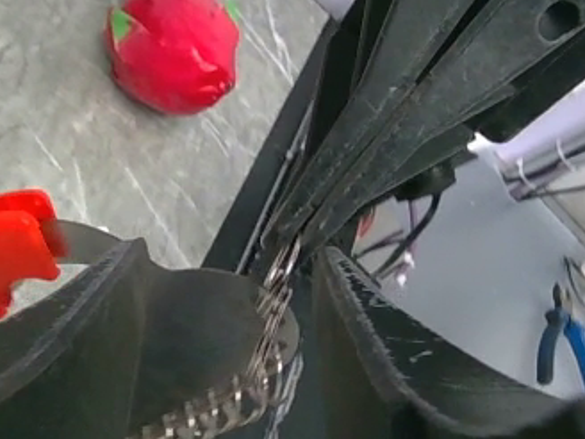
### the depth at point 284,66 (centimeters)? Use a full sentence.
The camera is separated from point 284,66 by 68.1 centimeters.

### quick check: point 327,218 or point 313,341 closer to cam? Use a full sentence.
Comparing point 327,218 and point 313,341, the smaller distance from the camera belongs to point 327,218.

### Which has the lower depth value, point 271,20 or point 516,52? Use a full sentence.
In this photo, of point 271,20 and point 516,52, the one closer to the camera is point 516,52.

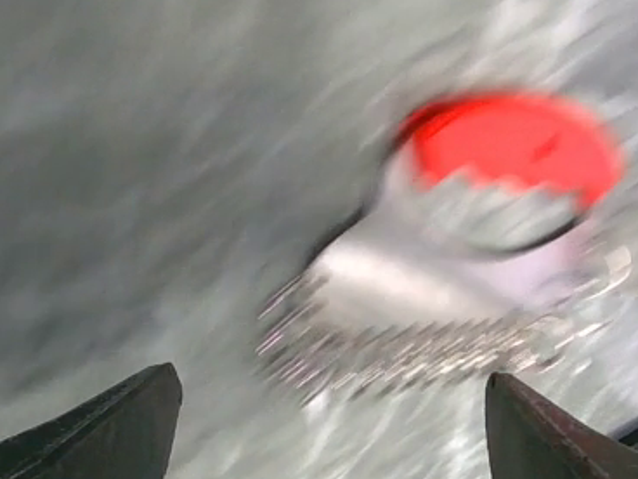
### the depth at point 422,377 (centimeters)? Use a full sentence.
The camera is separated from point 422,377 by 24.8 centimeters.

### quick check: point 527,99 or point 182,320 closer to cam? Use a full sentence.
Comparing point 527,99 and point 182,320, the smaller distance from the camera belongs to point 182,320.

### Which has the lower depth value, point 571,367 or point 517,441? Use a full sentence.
In this photo, of point 571,367 and point 517,441, the one closer to the camera is point 517,441.

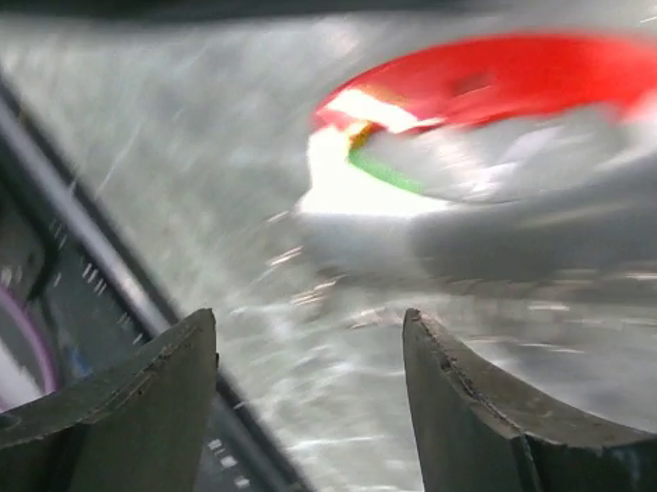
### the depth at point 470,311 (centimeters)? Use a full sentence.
The camera is separated from point 470,311 by 20.4 centimeters.

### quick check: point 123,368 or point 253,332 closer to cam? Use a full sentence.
Comparing point 123,368 and point 253,332, the smaller distance from the camera belongs to point 123,368.

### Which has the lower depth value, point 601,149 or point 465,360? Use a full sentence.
In this photo, of point 601,149 and point 465,360, the one closer to the camera is point 465,360.

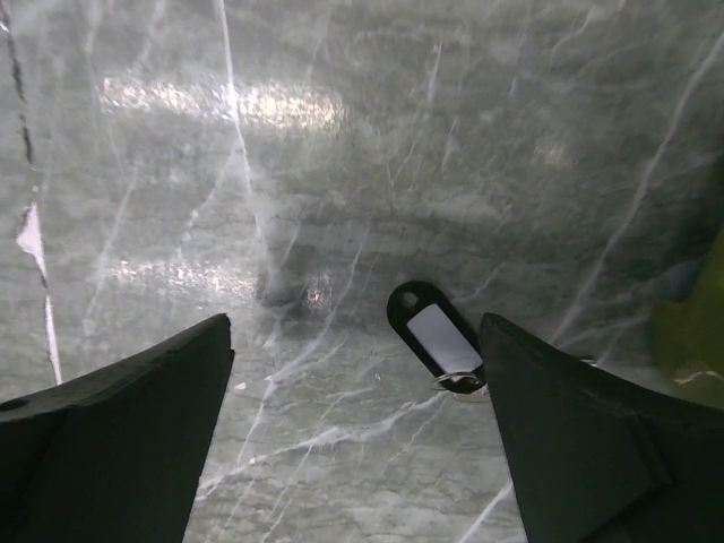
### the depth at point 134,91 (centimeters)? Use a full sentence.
The camera is separated from point 134,91 by 14.6 centimeters.

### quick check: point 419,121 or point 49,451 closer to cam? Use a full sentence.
Comparing point 419,121 and point 49,451, the smaller distance from the camera belongs to point 49,451.

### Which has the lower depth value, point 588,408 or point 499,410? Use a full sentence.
In this photo, of point 588,408 and point 499,410, the one closer to the camera is point 588,408.

